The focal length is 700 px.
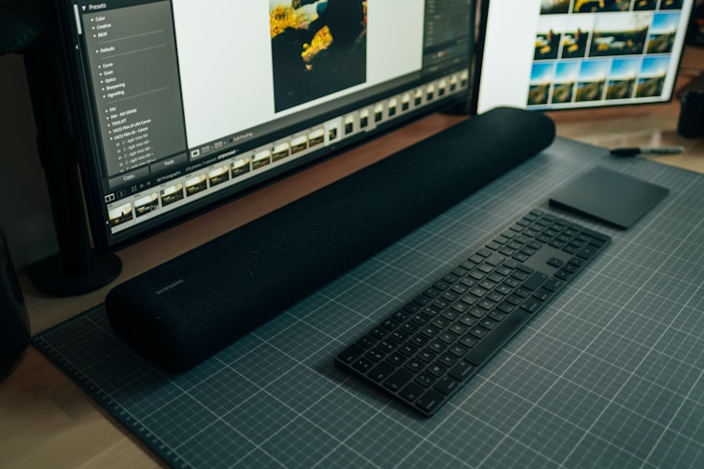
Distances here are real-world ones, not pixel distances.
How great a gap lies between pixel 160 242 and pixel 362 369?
352 mm

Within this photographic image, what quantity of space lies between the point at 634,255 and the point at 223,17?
0.56 meters

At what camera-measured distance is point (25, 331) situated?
27.3 inches

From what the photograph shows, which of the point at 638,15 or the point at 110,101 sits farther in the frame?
the point at 638,15

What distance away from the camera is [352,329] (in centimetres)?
73

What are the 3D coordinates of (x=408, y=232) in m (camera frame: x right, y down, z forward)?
(0.07, 0.00, 0.90)

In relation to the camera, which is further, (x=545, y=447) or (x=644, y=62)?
(x=644, y=62)

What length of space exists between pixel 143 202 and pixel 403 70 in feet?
1.48

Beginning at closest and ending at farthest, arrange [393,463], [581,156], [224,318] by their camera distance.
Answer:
[393,463] → [224,318] → [581,156]

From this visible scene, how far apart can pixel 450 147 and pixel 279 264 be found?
1.23 ft

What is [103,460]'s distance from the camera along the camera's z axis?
588mm

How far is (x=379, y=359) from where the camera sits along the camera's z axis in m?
0.68

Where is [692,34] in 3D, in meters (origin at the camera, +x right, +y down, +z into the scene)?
(0.79, -0.47, 1.65)

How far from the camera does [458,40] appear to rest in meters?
1.09

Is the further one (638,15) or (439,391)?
(638,15)

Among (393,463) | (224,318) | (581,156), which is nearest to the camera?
(393,463)

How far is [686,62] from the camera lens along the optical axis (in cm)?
154

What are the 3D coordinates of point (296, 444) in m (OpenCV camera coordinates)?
(-0.05, 0.18, 0.59)

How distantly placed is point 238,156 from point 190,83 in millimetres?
113

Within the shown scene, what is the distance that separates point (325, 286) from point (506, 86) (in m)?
0.58

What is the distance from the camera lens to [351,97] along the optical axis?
93 centimetres

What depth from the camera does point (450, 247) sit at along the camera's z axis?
2.90 feet

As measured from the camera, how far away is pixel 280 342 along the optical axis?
2.35 feet
